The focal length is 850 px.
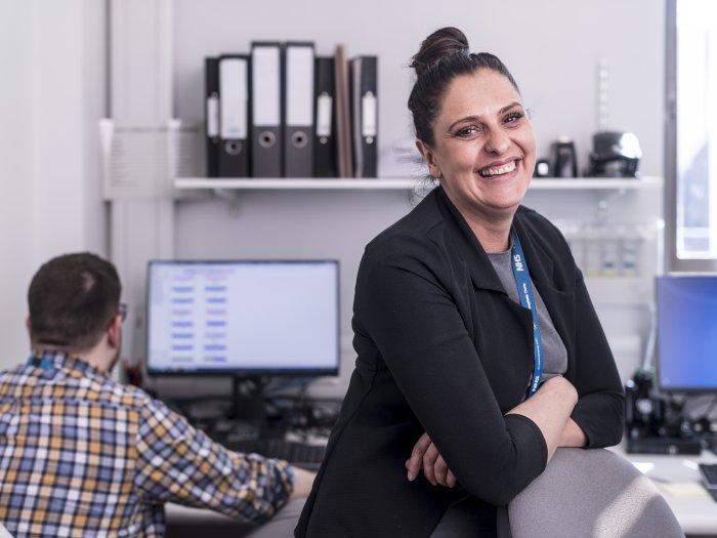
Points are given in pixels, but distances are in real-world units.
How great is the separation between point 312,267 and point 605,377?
1290 mm

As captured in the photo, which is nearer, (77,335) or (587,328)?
(587,328)

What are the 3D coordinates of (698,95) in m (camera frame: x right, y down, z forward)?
(1.10, -0.56, 2.76)

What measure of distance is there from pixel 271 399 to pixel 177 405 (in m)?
0.29

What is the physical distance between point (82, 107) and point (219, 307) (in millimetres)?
714

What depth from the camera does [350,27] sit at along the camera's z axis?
273cm

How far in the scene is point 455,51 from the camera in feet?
4.41

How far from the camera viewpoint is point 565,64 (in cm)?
270

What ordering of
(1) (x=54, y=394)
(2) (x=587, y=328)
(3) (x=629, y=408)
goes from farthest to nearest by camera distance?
(3) (x=629, y=408), (1) (x=54, y=394), (2) (x=587, y=328)

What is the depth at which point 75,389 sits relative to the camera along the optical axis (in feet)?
5.73

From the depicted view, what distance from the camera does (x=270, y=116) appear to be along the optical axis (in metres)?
2.53

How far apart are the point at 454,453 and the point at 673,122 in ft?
6.49

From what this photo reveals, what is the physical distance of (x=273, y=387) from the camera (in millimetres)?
2711

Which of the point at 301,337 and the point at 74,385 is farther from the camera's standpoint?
the point at 301,337

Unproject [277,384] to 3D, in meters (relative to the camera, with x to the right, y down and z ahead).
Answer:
(-0.26, 0.37, 2.71)

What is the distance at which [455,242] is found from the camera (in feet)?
4.09

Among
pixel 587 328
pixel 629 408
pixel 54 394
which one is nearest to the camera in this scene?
pixel 587 328

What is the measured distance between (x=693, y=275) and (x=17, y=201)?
1926 mm

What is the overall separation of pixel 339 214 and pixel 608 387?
149 centimetres

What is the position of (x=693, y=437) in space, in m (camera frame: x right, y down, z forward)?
(0.92, 0.46, 2.33)

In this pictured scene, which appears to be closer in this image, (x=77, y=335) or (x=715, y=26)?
(x=77, y=335)

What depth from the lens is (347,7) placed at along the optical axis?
8.96ft

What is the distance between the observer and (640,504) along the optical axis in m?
1.09
